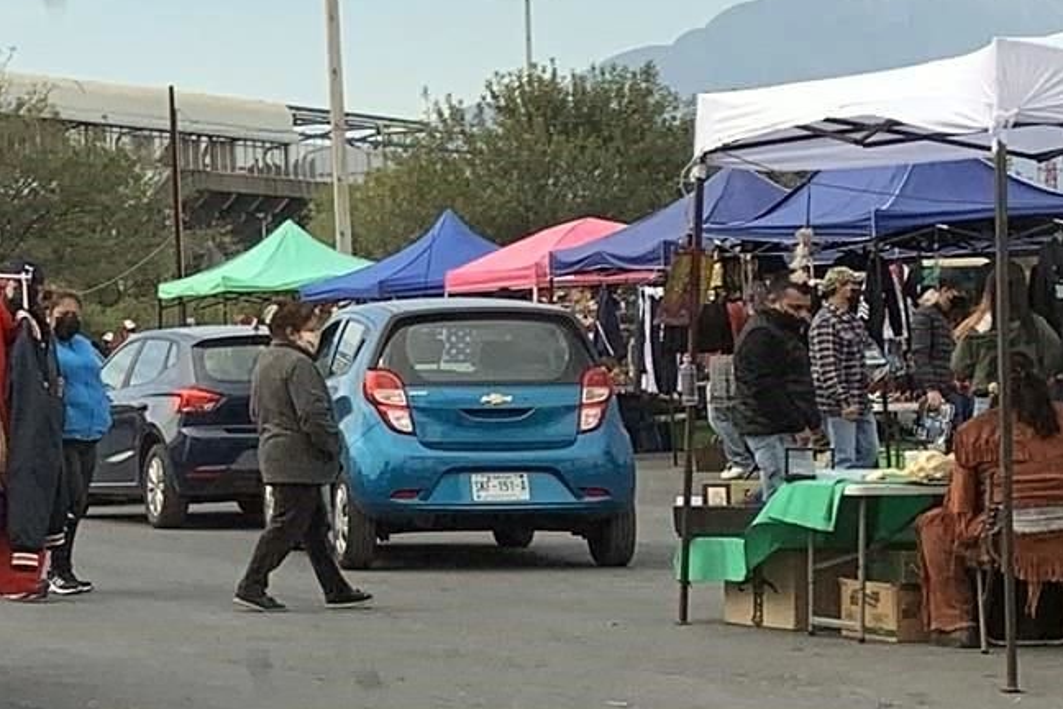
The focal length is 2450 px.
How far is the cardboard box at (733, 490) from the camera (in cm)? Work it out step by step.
Edge pixels: (699, 493), (760, 491)
Physical size ≈ 32.1 cm
Size in the image = √((760 - 699)² + (493 - 491)²) = 61 px
Depth = focal length · physical size / size in the image = 2450 · 32.1 / 61 = 1289.3 cm
